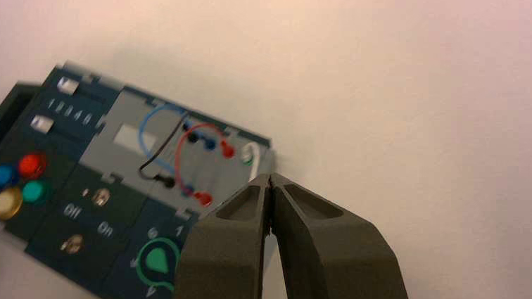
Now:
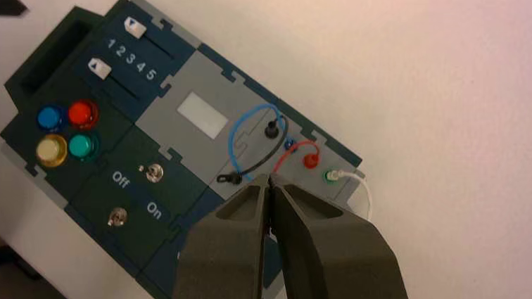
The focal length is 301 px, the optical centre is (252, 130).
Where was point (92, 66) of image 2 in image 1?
[35, 123]
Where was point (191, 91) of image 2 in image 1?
[123, 123]
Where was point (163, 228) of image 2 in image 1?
[115, 242]
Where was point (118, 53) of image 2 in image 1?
[57, 109]
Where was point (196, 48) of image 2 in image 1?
[122, 89]
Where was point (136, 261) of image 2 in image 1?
[96, 278]
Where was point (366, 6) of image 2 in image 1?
[262, 31]
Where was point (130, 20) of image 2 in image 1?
[63, 78]
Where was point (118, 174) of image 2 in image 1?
[70, 206]
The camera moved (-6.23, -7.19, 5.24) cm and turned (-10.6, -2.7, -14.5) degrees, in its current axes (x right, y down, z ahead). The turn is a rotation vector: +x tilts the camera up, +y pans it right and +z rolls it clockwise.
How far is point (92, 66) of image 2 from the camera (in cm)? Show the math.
Match in image 1: (35, 123)
Lens distortion: small
Corrected for the turn = (35, 123) rotated by (10.6, 2.7, 14.5) degrees = (64, 15)
Parallax in y = 15 − 66 = -51 px
Pixels from centre = 15 − 130 = -115 px
Depth = (focal length × move down − pixels from centre × move ahead) ÷ parallax = (301 × (-7.19) − (-115) × 5.24) ÷ (-51) = (-2164.19 − (-602.6)) ÷ (-51) = -1561.59 ÷ (-51) = 30.6 cm
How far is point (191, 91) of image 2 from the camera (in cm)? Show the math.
Match in image 1: (123, 123)
Lens distortion: small
Corrected for the turn = (123, 123) rotated by (10.6, 2.7, 14.5) degrees = (149, 37)
Parallax in y = 37 − 91 = -54 px
Pixels from centre = 37 − 130 = -93 px
Depth = (focal length × move down − pixels from centre × move ahead) ÷ parallax = (301 × (-7.19) − (-93) × 5.24) ÷ (-54) = (-2164.19 − (-487.32)) ÷ (-54) = -1676.87 ÷ (-54) = 31.1 cm
